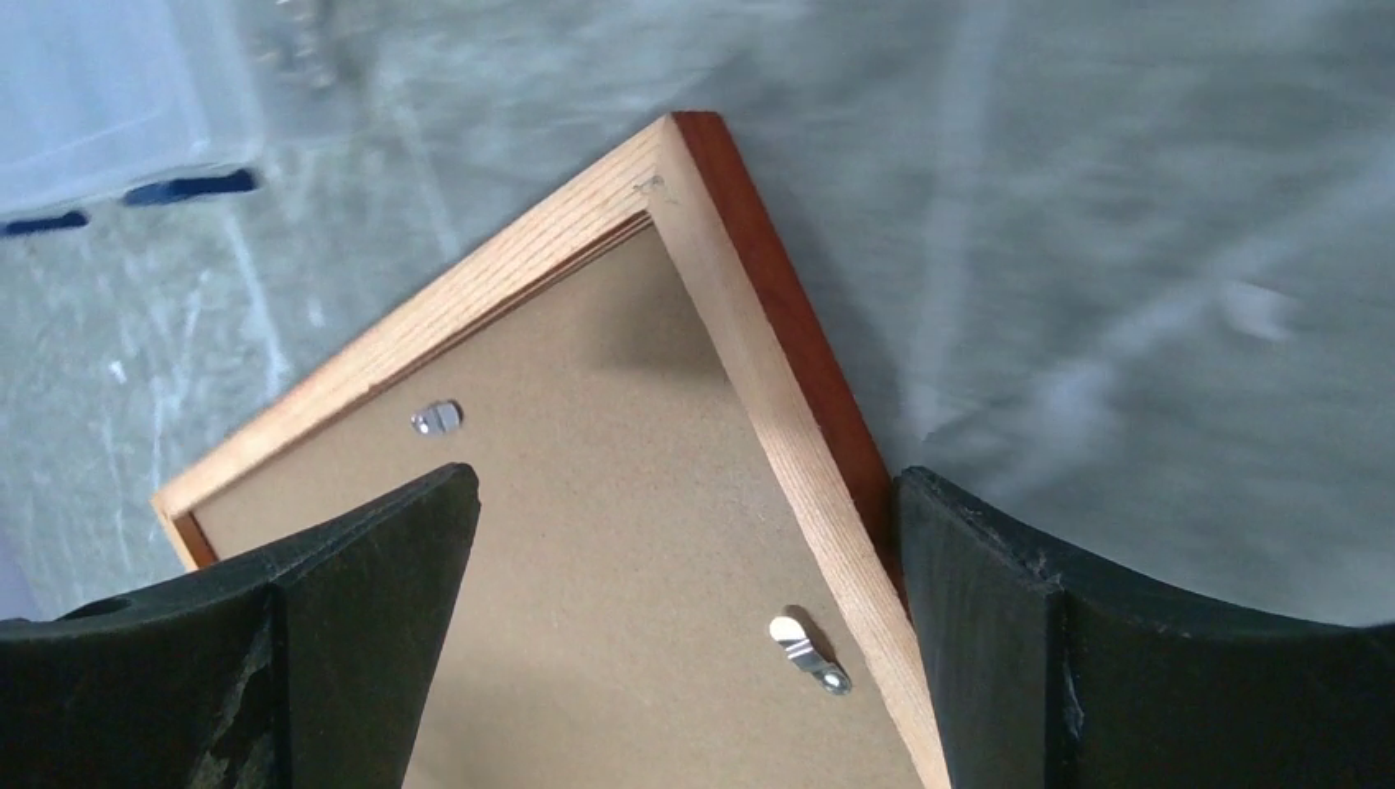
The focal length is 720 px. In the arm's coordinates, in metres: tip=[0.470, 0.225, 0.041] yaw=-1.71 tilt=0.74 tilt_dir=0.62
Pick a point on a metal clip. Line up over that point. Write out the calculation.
Metal clip: pixel (787, 632)
Going straight down, the gripper lands at: (725, 451)
Offset right in the image ≈ 0.017 m
Offset up in the image ≈ -0.042 m
Image right, in the arm's axes = (cos(yaw), sin(yaw)) = (cos(-1.71), sin(-1.71)) = (-0.139, -0.990)
Image up, in the arm's axes = (-sin(yaw), cos(yaw)) = (0.990, -0.139)
Move = offset right × image right + offset up × image up = 0.017 × (-0.139, -0.990) + (-0.042) × (0.990, -0.139) = (-0.044, -0.011) m
Target = tip + move = (0.470, 0.225) + (-0.044, -0.011) = (0.426, 0.214) m
Distance to move = √((-0.044)² + (-0.011)²) = 0.045 m
Lined up to begin with (within 0.02 m)? 0.045 ≥ 0.02, so no
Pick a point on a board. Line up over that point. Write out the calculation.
Board: pixel (665, 444)
Going straight down, the gripper lands at: (725, 451)
Offset right in the image ≈ -0.017 m
Offset up in the image ≈ -0.002 m
Image right, in the arm's axes = (cos(yaw), sin(yaw)) = (cos(-1.71), sin(-1.71)) = (-0.139, -0.990)
Image up, in the arm's axes = (-sin(yaw), cos(yaw)) = (0.990, -0.139)
Move = offset right × image right + offset up × image up = -0.017 × (-0.139, -0.990) + (-0.002) × (0.990, -0.139) = (0.000, 0.017) m
Target = tip + move = (0.470, 0.225) + (0.000, 0.017) = (0.470, 0.242) m
Distance to move = √(0.000² + 0.017²) = 0.017 m
Lined up to begin with (within 0.02 m)? 0.017 < 0.02, so yes
